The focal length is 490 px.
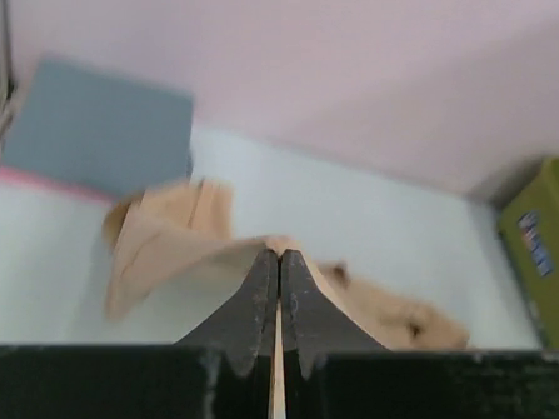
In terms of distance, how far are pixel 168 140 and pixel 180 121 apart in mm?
47

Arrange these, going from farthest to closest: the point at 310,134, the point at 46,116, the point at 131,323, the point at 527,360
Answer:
the point at 310,134 > the point at 46,116 > the point at 131,323 > the point at 527,360

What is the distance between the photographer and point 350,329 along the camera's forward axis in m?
0.087

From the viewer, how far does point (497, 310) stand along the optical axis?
847 millimetres

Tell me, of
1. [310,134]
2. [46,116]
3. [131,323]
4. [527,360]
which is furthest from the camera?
[310,134]

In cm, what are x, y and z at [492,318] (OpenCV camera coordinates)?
(36.5, 18.7, 83.3)

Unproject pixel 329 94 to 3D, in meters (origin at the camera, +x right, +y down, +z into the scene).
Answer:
(0.084, -0.193, 0.816)

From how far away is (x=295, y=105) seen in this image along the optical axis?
0.837 m

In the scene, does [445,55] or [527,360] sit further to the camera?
[445,55]

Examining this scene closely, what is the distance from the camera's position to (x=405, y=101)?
82.5 cm

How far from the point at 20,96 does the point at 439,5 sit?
2.214 ft

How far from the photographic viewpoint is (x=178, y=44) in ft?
2.457

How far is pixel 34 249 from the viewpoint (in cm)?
62.5

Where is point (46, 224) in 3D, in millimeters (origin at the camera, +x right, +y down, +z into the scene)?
(-309, 20, 651)

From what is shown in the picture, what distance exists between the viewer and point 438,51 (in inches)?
29.51

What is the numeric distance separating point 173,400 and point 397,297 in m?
0.757

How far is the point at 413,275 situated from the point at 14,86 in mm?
741

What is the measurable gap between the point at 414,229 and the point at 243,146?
1.139 feet

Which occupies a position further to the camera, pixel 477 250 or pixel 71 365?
pixel 477 250

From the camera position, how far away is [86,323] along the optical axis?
59.1 cm

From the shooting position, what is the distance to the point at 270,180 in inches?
33.19

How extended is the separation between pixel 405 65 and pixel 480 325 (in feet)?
1.467
